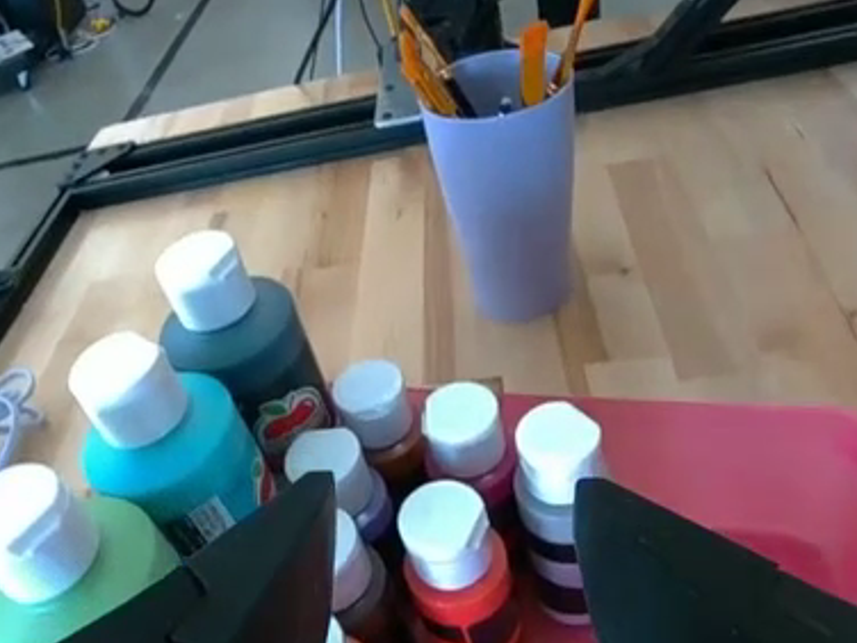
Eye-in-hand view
In the camera image, which one lacks the other on its right side: the cup seen at (502, 153) or the bottle seen at (172, 459)? Answer in JSON.
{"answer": "the cup"}
Reading the picture as a north-up map, is the bottle seen at (172, 459) further north than the cup seen at (502, 153)? Answer in JSON.
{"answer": "no"}
In an upside-down mirrored copy of this picture, flipped only top to bottom, which half holds the part of the pink tray seen at (780, 473): right or left? Answer in JSON.
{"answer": "right"}
In the camera's view, which direction should the gripper travel to get farther from the cup seen at (502, 153), left or right? Answer in JSON.
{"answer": "left"}
In OpenGL-style texture coordinates with v = 0 at the bottom of the image, which has the greater v, the bottle seen at (172, 459) or the cup seen at (502, 153)? Answer in JSON.
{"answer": "the cup"}
